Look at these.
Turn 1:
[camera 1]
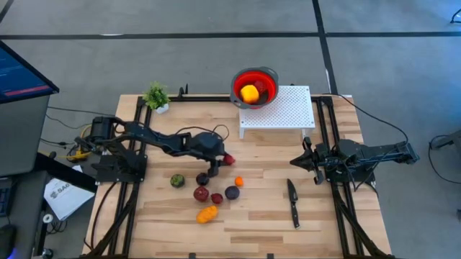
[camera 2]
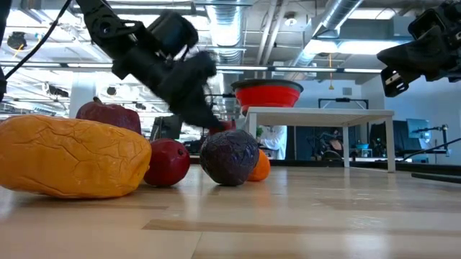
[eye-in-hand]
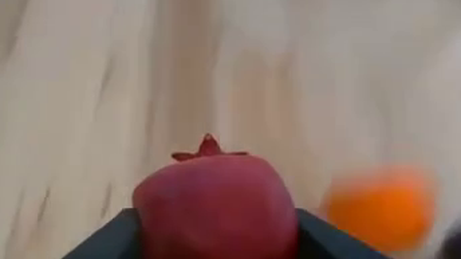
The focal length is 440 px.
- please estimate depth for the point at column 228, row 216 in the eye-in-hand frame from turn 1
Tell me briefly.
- Maybe 92 millimetres.
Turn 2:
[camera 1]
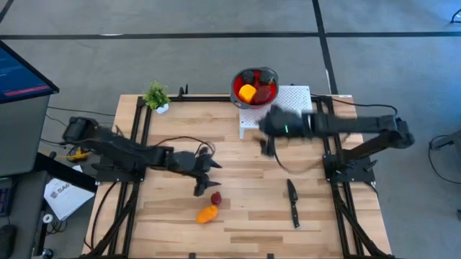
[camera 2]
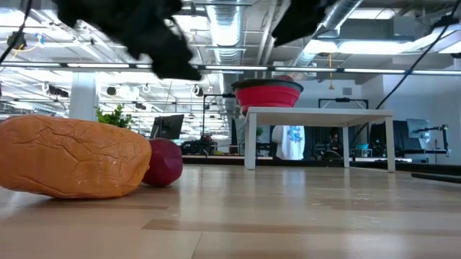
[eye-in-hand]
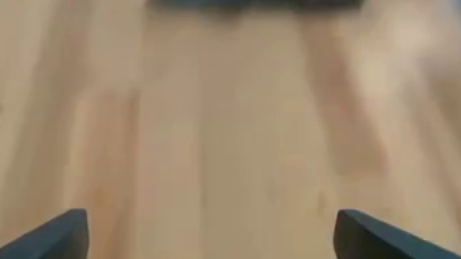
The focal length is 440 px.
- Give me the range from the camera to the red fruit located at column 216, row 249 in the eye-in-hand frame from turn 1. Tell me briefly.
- Close to 89 millimetres.
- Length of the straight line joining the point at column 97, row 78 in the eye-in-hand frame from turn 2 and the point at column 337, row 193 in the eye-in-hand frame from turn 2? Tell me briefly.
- About 194 millimetres.
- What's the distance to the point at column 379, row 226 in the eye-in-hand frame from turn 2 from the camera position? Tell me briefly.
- The depth is 98 millimetres.
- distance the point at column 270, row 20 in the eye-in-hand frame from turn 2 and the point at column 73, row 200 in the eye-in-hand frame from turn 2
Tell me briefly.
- Approximately 243 millimetres.
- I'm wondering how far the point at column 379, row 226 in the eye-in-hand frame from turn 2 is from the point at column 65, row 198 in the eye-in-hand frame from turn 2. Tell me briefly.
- Roughly 212 millimetres.
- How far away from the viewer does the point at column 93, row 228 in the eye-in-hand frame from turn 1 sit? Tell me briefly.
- I'd say 176 millimetres.
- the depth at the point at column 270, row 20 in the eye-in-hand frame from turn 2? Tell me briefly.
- Approximately 406 millimetres.
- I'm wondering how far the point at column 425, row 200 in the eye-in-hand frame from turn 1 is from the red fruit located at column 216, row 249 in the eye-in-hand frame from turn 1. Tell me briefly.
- 122 millimetres or so.
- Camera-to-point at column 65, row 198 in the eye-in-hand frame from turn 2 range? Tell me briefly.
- Roughly 260 millimetres from the viewpoint.
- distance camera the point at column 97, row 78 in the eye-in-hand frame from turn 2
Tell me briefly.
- 328 millimetres, roughly.
